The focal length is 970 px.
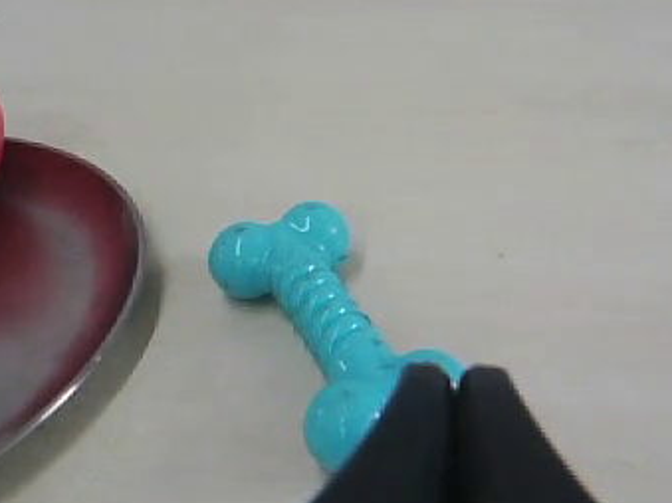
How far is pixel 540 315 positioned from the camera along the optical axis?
39.4 cm

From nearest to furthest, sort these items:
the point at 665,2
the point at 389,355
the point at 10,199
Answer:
the point at 389,355, the point at 10,199, the point at 665,2

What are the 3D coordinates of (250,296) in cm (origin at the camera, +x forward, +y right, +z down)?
(41.1, -3.5, 1.8)

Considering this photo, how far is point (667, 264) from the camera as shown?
410mm

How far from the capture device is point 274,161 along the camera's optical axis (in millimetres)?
502

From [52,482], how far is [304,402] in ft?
0.291

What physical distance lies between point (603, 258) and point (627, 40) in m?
0.219

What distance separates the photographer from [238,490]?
13.43 inches

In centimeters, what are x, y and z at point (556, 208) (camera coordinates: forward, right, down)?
(44.9, 10.3, -2.0)

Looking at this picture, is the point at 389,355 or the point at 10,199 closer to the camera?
the point at 389,355

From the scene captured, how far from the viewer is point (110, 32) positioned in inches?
25.30

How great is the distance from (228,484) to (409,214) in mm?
163

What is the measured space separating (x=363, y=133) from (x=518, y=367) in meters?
0.189

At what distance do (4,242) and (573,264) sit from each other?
0.253m

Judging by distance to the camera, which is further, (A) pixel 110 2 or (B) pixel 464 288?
(A) pixel 110 2

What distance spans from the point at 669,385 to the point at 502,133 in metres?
0.190

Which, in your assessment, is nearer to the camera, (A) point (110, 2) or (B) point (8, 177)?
(B) point (8, 177)

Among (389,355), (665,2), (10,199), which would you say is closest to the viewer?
(389,355)

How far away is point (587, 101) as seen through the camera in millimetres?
525

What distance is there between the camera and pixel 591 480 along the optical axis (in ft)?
1.078

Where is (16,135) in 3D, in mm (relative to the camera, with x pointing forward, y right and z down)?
(546, -171, -63)

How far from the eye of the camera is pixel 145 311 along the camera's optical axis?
419 millimetres

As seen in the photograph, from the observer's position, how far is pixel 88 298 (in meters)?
0.416
